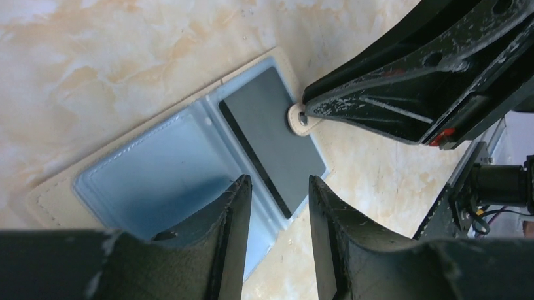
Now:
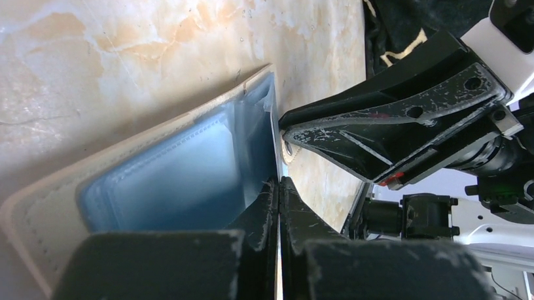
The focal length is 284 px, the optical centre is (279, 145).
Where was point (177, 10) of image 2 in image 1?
[169, 35]
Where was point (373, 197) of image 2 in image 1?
[490, 161]
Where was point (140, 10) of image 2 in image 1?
[136, 46]
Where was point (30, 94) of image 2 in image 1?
[70, 124]
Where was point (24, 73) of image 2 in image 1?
[64, 112]
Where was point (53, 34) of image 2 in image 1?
[77, 83]
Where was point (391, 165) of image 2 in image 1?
[432, 122]
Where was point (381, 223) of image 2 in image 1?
[496, 192]
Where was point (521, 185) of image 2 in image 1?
out of view
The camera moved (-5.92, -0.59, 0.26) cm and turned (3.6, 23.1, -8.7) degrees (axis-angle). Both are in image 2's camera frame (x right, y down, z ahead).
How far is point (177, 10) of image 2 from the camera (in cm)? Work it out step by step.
Same point in image 1: (169, 35)
Lens distortion: small
Without the rotation = (169, 35) rotated by (-3.6, -23.1, 8.7) degrees = (33, -1)
Shift in x = 33 - 177 = -144 px
Pixels from centre = 33 - 279 = -246 px
Depth = (focal length * move right - pixels from centre * move ahead) / shift = (284 * (-5.92) - (-246) * 0.26) / (-144) = (-1681.28 - (-63.96)) / (-144) = -1617.32 / (-144) = 11.2 cm
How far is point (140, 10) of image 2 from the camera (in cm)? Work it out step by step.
Same point in image 1: (136, 46)
Lens distortion: small
Without the rotation = (136, 46) rotated by (-3.6, -23.1, 8.7) degrees = (-24, -3)
Shift in x = -24 - 140 = -164 px
Pixels from centre = -24 - 279 = -303 px
Depth = (focal length * move right - pixels from centre * move ahead) / shift = (284 * (-5.92) - (-303) * 0.26) / (-164) = (-1681.28 - (-78.78)) / (-164) = -1602.5 / (-164) = 9.8 cm
